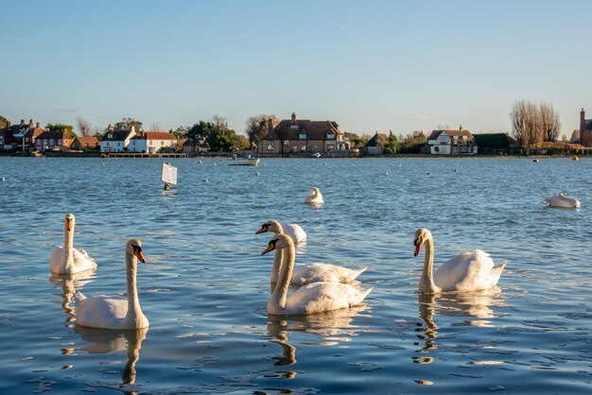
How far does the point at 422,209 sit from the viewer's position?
33.0 metres

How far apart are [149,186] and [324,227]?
31156 mm

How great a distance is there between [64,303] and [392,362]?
18.9 feet

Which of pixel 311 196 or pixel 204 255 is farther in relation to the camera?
pixel 311 196

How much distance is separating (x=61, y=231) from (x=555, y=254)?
44.8 ft

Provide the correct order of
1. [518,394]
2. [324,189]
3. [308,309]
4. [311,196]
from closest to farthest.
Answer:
[518,394] → [308,309] → [311,196] → [324,189]

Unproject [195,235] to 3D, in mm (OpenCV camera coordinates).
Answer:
(-2806, 1067, 22125)

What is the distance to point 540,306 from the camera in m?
12.2

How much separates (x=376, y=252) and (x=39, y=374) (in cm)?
1095

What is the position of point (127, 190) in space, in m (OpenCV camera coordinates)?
(-10.30, -0.43, 48.44)

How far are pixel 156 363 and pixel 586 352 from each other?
5063 millimetres

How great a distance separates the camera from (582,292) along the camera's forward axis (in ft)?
43.7

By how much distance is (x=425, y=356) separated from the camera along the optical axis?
30.5ft

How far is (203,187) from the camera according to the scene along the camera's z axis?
54.0m

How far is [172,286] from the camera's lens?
45.3 ft

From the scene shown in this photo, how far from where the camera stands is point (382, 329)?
10.7 metres

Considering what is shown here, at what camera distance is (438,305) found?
40.3ft

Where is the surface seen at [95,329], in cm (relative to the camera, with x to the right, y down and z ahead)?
(-264, 174, 1049)

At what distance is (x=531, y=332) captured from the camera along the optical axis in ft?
34.6

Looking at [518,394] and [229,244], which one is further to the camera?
[229,244]

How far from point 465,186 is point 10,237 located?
131ft

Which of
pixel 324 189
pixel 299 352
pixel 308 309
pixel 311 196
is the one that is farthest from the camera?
pixel 324 189

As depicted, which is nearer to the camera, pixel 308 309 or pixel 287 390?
pixel 287 390
